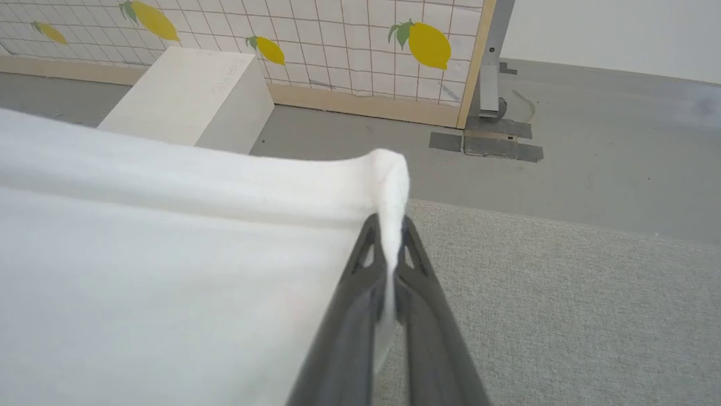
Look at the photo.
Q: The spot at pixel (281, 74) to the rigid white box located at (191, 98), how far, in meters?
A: 0.200 meters
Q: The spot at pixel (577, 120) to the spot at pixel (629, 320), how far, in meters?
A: 0.709 meters
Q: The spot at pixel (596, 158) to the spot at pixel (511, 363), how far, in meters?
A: 0.691 meters
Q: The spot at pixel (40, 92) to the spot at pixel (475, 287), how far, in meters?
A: 1.296 meters
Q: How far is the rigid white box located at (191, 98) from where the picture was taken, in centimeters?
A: 67.3 centimeters
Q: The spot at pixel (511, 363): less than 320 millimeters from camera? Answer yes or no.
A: yes
